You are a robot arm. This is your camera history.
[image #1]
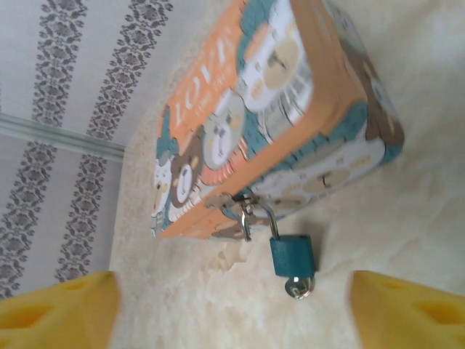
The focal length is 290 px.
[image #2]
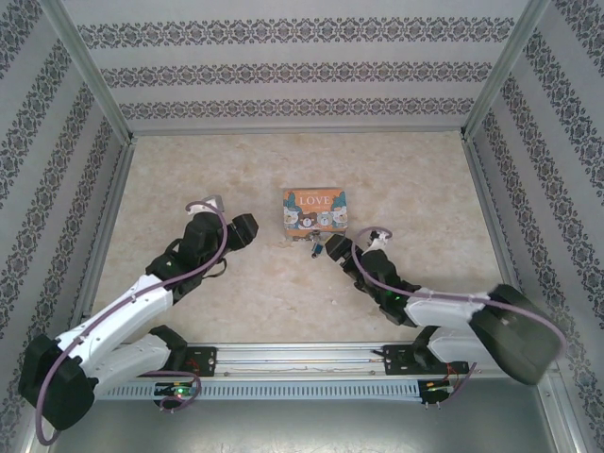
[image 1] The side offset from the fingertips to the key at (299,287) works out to 41 mm right.
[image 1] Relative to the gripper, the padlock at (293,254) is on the right.
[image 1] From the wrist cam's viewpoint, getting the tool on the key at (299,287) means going down.
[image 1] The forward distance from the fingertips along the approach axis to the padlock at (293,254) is 63 mm.
